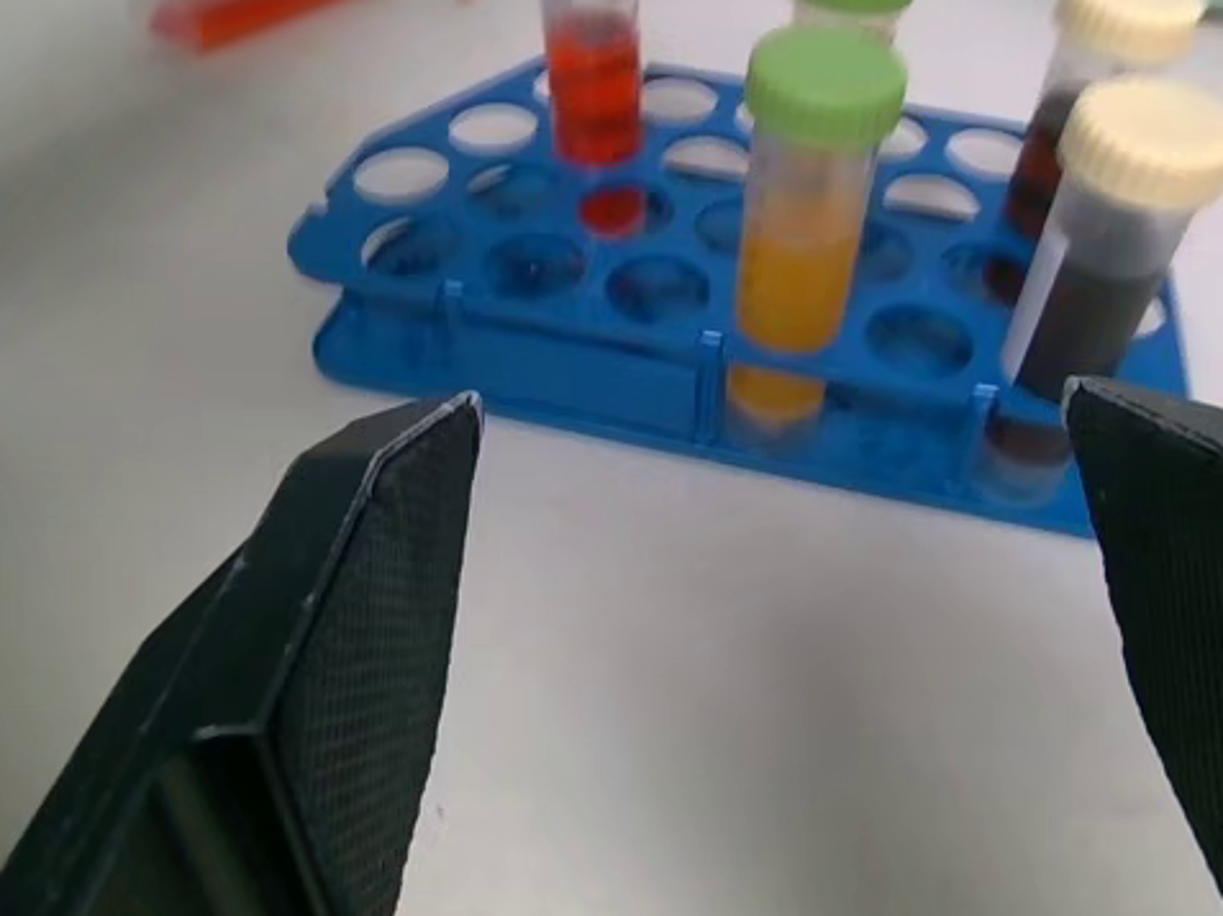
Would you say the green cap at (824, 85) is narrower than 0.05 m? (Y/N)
Y
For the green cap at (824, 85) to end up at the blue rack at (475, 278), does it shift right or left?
left
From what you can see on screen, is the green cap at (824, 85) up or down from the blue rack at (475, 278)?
up
